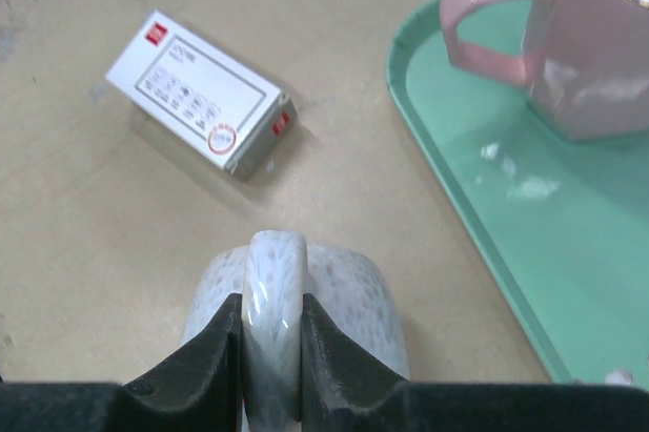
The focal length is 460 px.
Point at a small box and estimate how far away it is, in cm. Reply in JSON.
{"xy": [226, 110], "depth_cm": 25.8}
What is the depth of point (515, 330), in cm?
23.0
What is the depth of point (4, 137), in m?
0.35
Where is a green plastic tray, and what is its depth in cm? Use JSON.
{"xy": [588, 213], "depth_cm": 22.7}
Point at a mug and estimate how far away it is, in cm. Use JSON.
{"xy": [613, 64], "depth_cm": 15.9}
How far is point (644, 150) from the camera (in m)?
0.23
